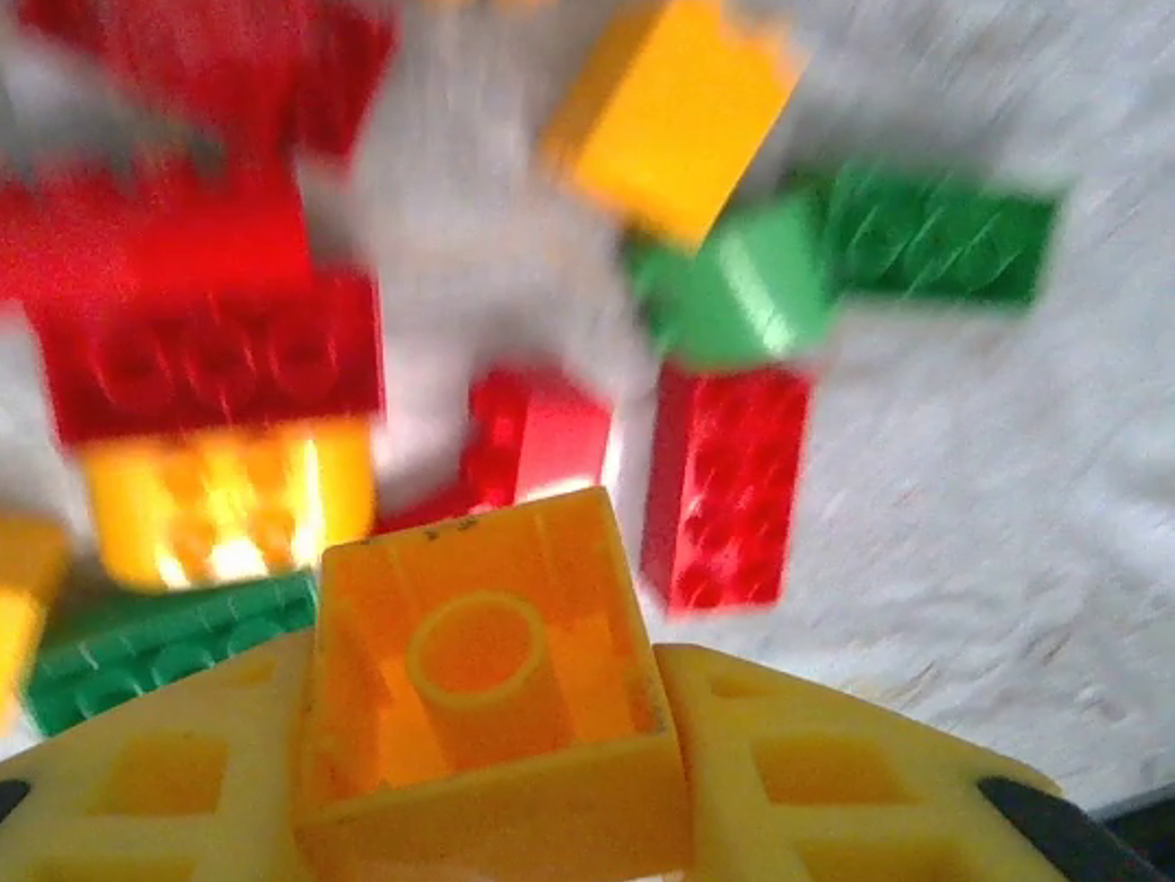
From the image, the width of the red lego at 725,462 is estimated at 3 cm.
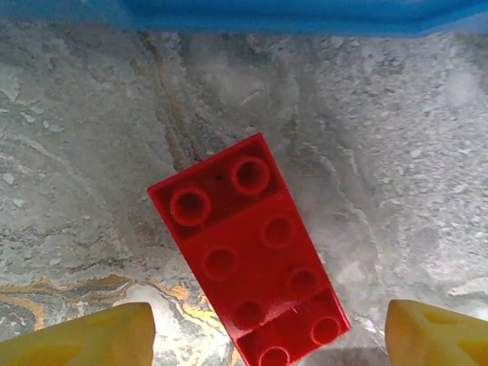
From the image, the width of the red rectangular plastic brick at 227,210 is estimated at 3 cm.
